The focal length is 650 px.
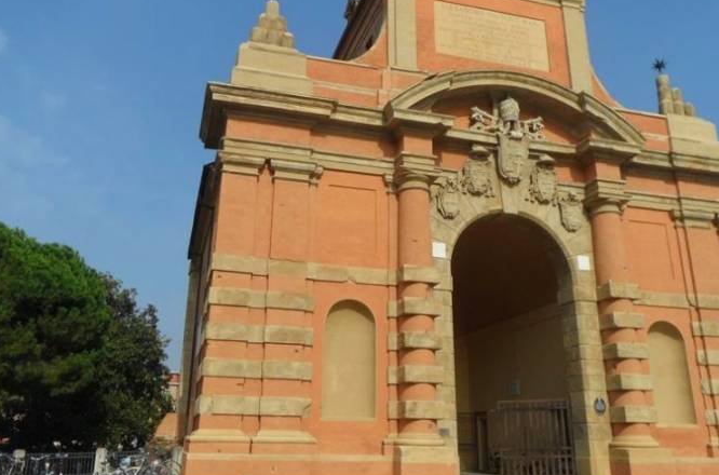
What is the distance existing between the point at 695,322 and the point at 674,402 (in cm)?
204

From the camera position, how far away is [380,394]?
511 inches

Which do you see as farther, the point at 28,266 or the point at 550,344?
the point at 28,266

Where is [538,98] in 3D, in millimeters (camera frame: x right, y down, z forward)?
(4375, -3399, 15880)

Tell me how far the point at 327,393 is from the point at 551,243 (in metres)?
6.58

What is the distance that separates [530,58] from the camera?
677 inches

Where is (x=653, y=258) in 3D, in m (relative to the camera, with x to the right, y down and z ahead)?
(7.24, 0.51, 16.07)

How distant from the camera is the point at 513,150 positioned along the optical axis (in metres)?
15.4

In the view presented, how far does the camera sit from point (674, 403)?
15124 millimetres

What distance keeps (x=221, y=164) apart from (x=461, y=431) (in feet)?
41.7

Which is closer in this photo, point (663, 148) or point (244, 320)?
point (244, 320)

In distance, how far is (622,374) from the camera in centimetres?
1415

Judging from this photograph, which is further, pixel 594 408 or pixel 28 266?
pixel 28 266

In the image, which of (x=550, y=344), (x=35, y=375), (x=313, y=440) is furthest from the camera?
(x=35, y=375)

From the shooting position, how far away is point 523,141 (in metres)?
15.6

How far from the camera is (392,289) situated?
45.0 ft

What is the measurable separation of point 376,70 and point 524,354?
28.3 ft

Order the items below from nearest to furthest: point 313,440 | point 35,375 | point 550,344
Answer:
point 313,440, point 550,344, point 35,375

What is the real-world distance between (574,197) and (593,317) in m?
2.94

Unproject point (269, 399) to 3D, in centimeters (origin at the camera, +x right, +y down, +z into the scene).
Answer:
(-167, 300, 1212)

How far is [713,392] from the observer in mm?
15184

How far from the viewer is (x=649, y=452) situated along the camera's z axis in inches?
532

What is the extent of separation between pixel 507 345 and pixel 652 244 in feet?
16.5
